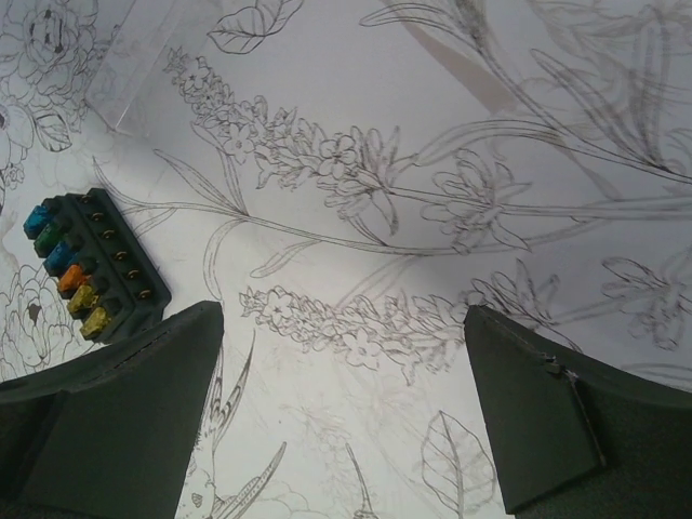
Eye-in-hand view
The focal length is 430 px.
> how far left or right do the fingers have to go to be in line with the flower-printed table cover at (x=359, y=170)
Right 0.4 inches
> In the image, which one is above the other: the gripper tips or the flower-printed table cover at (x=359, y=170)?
The flower-printed table cover at (x=359, y=170)
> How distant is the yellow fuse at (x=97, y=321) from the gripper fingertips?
6.3 inches
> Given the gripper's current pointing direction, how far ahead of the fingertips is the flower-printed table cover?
3.4 inches
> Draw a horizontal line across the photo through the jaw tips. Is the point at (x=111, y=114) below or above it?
Above
